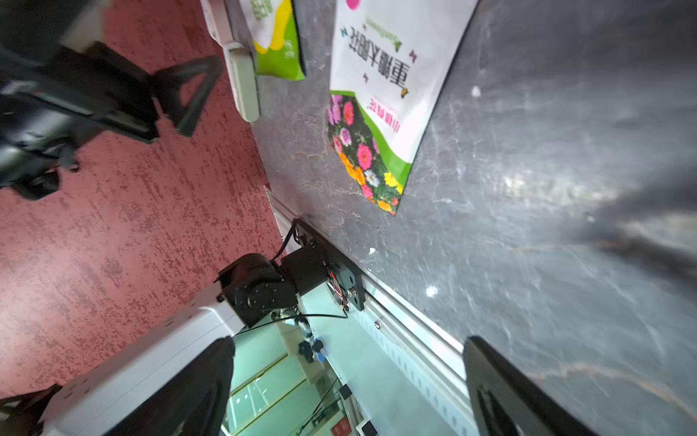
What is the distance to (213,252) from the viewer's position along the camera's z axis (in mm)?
607

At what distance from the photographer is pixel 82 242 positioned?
0.468m

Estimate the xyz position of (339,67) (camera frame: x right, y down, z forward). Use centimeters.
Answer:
(-0.3, -10.4, 18.6)

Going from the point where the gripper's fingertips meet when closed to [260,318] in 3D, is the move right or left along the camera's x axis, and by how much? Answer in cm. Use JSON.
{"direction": "left", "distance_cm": 10.4}

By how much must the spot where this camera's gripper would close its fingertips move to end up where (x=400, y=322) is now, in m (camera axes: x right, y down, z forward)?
(0.061, 0.060, 0.173)

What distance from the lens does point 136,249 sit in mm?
519

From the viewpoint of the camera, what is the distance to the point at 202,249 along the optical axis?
1.937 feet

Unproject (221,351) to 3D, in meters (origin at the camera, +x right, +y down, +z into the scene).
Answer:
(-0.044, 0.046, 0.088)

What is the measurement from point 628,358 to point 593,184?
0.072 meters

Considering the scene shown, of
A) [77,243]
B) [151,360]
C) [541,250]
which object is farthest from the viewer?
[77,243]

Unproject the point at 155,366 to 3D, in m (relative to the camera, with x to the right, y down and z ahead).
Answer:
(-0.200, 0.151, 0.260)

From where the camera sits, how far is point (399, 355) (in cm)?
29.3

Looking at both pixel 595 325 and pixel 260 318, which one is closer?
pixel 595 325

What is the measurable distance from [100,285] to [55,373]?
0.190 metres

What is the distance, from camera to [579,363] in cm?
11.9

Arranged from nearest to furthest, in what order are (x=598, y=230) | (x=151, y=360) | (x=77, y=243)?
(x=598, y=230) < (x=151, y=360) < (x=77, y=243)

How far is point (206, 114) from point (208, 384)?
0.559m

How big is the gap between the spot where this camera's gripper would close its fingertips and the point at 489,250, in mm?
96

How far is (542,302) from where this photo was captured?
12.3cm

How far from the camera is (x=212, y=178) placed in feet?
1.833

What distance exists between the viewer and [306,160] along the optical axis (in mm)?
316

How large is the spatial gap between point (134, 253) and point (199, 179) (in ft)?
0.639

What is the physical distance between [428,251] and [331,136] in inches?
5.15

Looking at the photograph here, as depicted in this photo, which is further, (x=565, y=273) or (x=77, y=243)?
(x=77, y=243)

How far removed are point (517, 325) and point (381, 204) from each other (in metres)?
0.115

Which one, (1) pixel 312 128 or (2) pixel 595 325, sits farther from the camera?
(1) pixel 312 128

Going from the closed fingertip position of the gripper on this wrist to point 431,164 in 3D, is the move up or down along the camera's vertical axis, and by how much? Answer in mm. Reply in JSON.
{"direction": "up", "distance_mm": 79}
